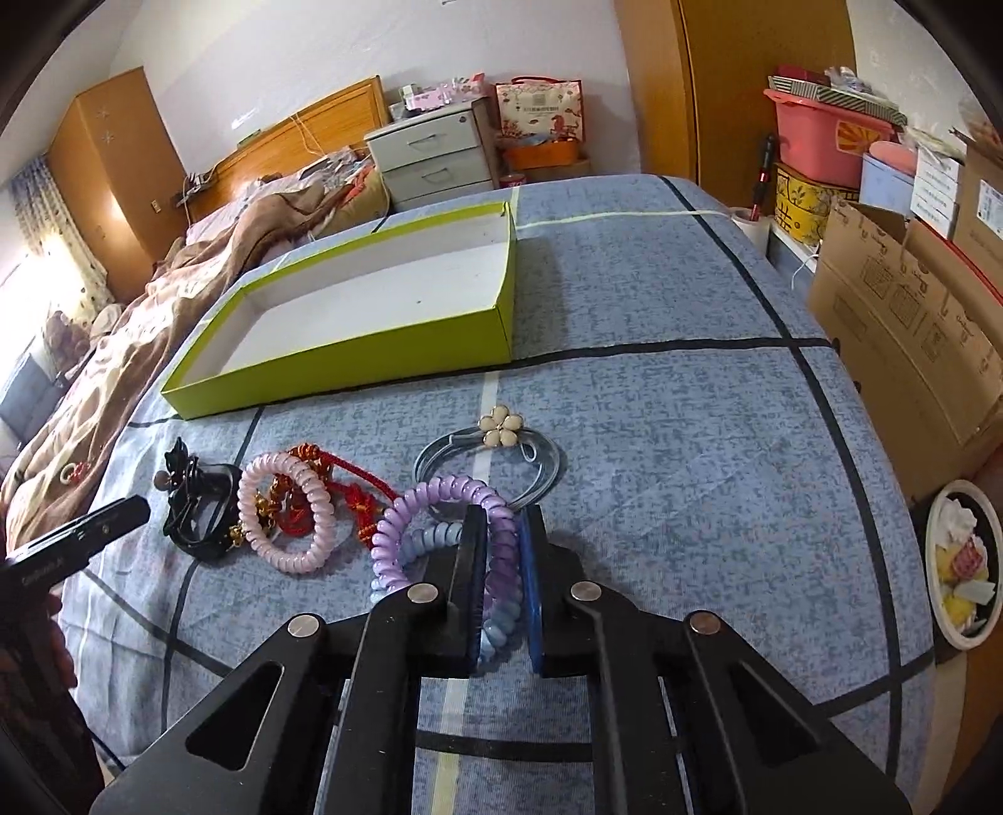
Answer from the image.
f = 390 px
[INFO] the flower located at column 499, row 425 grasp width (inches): 0.7
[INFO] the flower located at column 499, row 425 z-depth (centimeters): 14.8
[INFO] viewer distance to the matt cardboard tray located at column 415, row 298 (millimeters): 246
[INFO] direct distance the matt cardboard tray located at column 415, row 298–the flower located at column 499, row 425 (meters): 0.140
